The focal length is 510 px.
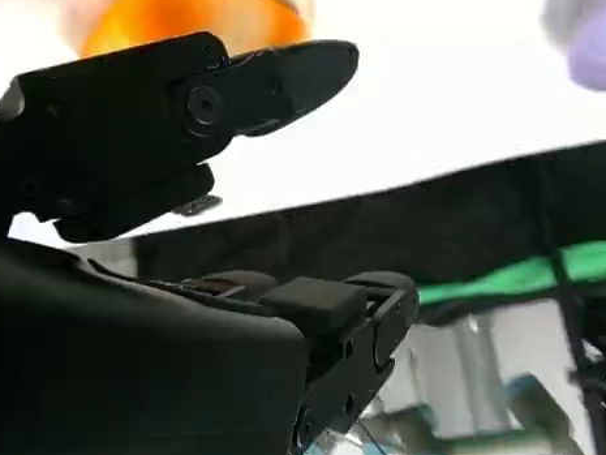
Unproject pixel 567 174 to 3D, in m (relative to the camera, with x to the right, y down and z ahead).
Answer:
(0.454, -0.092, 0.857)

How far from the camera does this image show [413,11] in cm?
25.3

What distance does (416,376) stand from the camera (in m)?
1.87

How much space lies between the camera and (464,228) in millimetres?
881

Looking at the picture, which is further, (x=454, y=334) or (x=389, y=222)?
(x=454, y=334)

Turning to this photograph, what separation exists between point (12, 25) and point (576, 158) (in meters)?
0.87

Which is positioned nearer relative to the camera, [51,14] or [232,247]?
[51,14]

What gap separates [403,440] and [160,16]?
115.0cm

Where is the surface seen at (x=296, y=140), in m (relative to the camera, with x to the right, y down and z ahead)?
(-0.005, -0.069, 0.402)

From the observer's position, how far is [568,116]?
17.07 inches

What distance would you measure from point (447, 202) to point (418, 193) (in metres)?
0.05

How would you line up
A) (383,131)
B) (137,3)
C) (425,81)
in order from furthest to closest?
(383,131) → (425,81) → (137,3)

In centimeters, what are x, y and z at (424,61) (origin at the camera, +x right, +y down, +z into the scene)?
(7.4, -10.2, 30.7)

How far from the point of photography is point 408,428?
1170mm

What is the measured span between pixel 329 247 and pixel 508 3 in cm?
66.3

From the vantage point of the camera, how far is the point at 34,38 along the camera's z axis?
22.7 cm

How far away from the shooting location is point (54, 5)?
208 mm

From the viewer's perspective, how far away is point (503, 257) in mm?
864

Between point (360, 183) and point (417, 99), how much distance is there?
0.20m

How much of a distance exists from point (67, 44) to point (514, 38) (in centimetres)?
24.2

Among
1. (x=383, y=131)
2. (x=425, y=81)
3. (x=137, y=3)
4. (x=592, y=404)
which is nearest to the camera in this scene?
(x=137, y=3)

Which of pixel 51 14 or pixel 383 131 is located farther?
pixel 383 131

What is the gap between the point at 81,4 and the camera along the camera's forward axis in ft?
0.69
